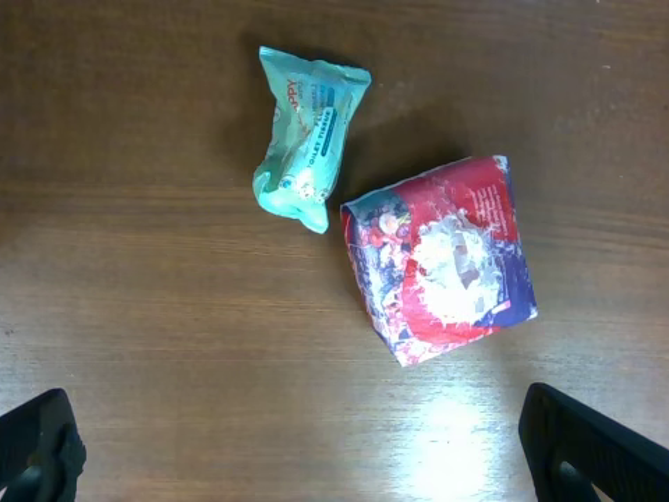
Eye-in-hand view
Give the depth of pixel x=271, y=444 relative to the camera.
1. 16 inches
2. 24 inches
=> 1. 16 inches
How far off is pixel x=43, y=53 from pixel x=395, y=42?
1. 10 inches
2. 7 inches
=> 1. 10 inches
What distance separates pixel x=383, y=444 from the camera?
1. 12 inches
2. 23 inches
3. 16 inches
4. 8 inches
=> 3. 16 inches
